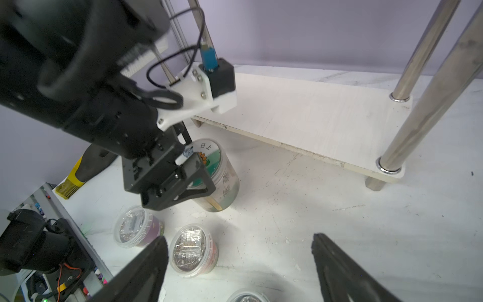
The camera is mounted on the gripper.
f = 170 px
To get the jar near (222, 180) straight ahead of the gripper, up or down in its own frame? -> down
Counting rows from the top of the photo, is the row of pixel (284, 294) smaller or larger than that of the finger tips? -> larger
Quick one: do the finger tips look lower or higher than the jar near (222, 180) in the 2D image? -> lower
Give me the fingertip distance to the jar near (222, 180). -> 15.0 cm
